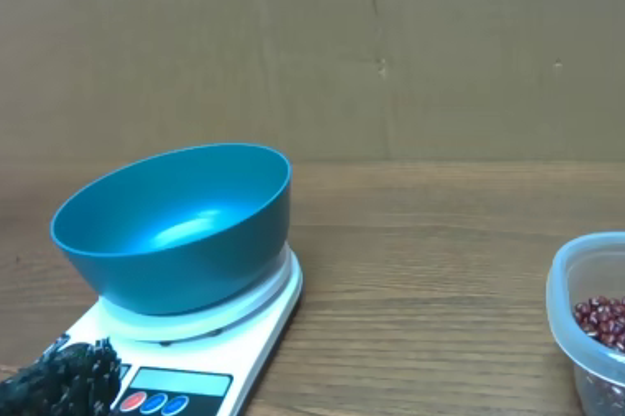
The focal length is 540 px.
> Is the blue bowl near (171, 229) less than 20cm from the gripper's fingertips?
No
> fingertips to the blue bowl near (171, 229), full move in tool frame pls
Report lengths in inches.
Left by 7.0in / down by 6.1in / forward by 12.5in
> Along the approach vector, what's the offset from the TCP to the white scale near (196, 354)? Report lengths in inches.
Roughly 7.5in
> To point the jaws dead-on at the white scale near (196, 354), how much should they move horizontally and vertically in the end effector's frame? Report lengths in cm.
Left by 11.9cm / down by 17.5cm
